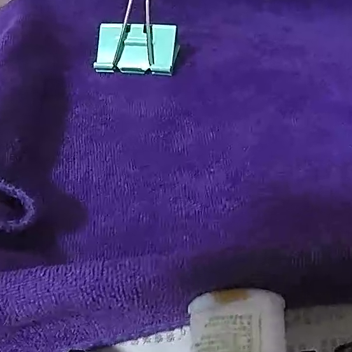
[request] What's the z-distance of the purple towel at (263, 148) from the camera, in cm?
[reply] The depth is 16.6 centimetres.
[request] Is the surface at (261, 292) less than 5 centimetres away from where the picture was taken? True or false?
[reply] false
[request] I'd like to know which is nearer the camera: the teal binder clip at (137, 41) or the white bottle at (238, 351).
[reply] The white bottle is closer.
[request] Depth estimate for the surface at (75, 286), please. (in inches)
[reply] Depth: 3.7 inches.
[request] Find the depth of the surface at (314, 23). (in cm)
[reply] 24.0 centimetres.
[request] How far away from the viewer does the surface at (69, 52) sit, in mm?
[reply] Its depth is about 210 millimetres.
